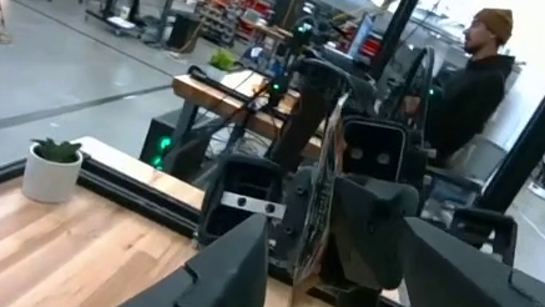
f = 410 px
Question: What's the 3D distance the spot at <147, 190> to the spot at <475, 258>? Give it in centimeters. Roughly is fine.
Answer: Straight line: 76 centimeters.

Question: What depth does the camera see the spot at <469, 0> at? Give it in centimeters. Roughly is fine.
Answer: Somewhere near 384 centimeters.

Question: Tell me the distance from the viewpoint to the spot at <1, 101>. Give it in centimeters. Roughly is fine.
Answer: 279 centimeters.

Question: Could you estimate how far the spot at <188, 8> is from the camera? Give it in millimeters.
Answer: The depth is 5058 millimeters.

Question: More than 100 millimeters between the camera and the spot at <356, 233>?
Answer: Yes

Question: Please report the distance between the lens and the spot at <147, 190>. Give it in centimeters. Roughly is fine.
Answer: Estimated at 78 centimeters.

